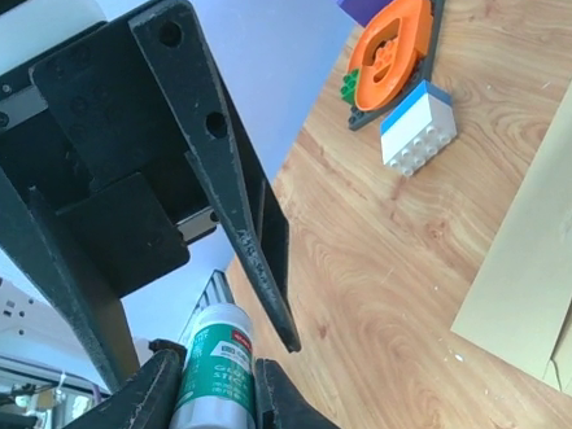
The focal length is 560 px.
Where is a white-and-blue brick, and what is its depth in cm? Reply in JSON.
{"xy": [418, 127], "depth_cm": 50.3}
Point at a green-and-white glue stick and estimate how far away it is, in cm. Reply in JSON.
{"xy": [214, 399], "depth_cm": 11.6}
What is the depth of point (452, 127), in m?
0.500
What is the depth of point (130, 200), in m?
0.226
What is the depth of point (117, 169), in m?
0.217
